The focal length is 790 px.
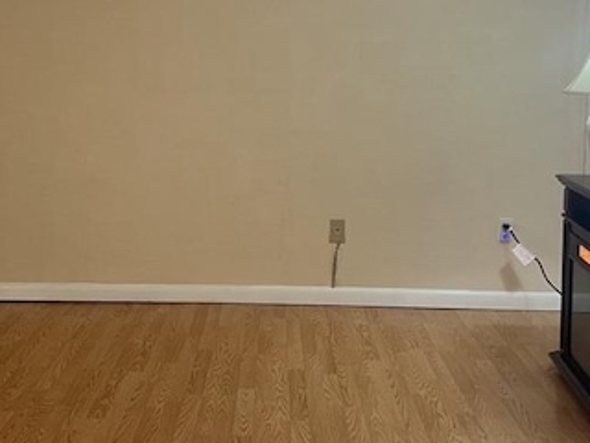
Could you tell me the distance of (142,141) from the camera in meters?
3.82

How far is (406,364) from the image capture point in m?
3.21

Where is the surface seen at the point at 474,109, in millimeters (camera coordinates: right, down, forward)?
(856, -538, 3820)

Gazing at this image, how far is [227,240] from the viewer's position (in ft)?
12.8

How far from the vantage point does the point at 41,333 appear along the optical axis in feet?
11.4

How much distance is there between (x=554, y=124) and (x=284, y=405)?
1.98 m

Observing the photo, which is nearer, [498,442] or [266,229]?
[498,442]

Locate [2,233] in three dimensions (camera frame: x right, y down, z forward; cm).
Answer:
(-147, 6, 388)

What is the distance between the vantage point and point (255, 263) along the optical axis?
12.9ft

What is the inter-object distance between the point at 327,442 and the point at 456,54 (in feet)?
6.76

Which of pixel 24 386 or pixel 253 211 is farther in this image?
pixel 253 211

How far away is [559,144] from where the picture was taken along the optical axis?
12.6 ft

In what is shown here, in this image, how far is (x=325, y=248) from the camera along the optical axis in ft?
12.9

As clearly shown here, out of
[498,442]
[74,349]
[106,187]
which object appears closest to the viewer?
[498,442]

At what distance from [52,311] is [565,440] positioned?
235 cm

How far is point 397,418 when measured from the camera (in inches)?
107

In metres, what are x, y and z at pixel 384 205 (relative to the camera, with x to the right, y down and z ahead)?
(0.43, -0.08, 3.89)

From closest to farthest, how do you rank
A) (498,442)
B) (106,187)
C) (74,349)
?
(498,442) < (74,349) < (106,187)

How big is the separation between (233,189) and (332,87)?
0.69 metres

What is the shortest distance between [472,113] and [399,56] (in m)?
0.45

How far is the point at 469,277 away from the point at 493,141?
67cm

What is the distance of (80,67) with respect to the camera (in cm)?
376
